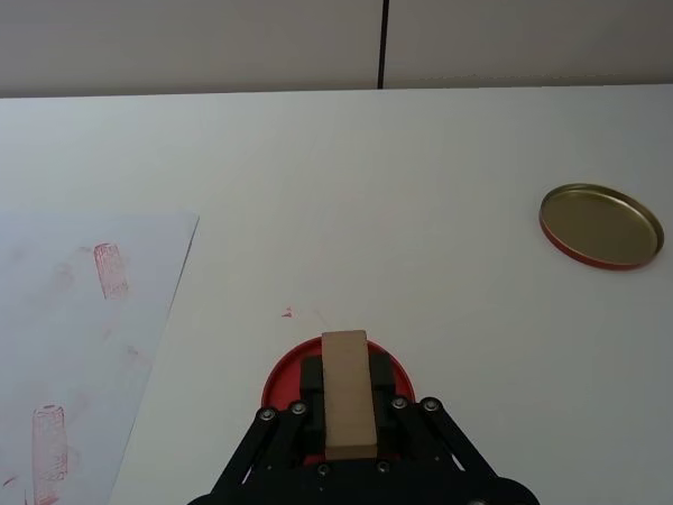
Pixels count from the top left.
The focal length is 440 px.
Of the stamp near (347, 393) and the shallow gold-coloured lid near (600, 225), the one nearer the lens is the stamp.
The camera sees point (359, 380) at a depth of 16.0 cm.
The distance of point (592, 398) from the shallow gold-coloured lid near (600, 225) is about 10.5 cm.
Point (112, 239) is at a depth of 24.1 cm.
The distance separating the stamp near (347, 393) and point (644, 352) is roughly 14.0 cm.
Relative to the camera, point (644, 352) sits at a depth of 19.7 cm.
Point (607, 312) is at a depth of 21.1 cm.
